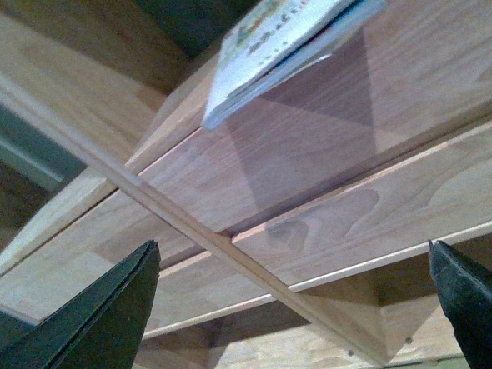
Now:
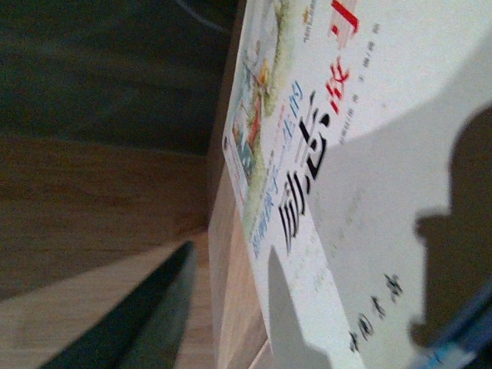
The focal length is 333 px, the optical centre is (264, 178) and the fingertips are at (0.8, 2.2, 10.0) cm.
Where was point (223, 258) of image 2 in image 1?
[175, 104]
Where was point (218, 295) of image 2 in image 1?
[159, 121]
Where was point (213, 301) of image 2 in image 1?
[151, 126]
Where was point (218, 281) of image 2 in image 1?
[163, 116]
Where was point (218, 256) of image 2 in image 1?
[170, 105]
